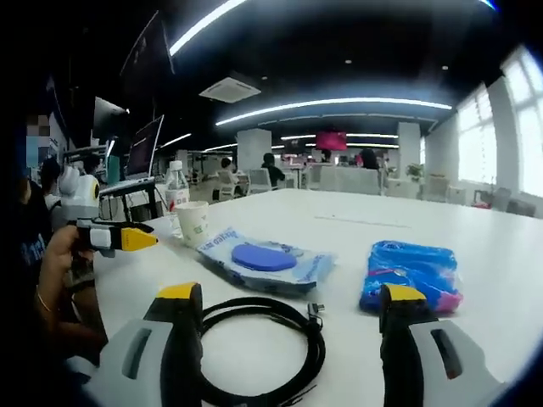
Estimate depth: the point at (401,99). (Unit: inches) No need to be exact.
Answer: 119 inches.
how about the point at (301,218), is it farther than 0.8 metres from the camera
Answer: No.
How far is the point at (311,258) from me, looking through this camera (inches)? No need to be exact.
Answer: 11 inches.
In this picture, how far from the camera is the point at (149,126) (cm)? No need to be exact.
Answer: 53 centimetres.
